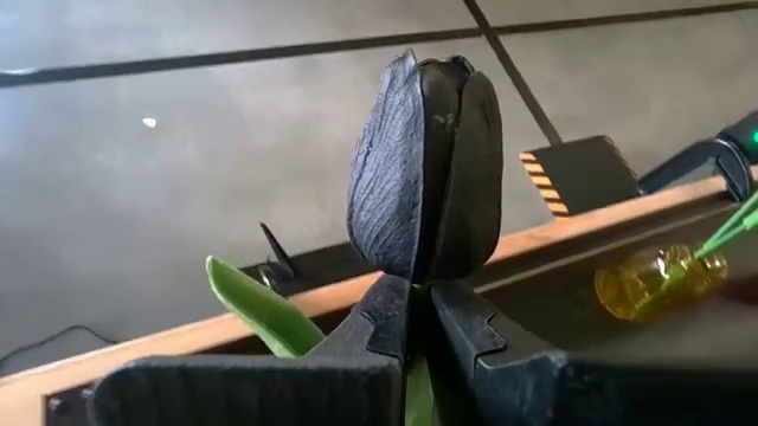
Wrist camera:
What's the camera's distance to the yellow vase? No need to be exact. Say it as you would aloud. Three hundred fifty-two millimetres.
The yellow vase — how wide is it in reality? No need to be exact. Say it as you would aloud. Sixty-two millimetres.
Tell me how far into the scene the black tulip sits, measured from the camera. No need to be exact. Say it as you would aloud. Ninety millimetres.
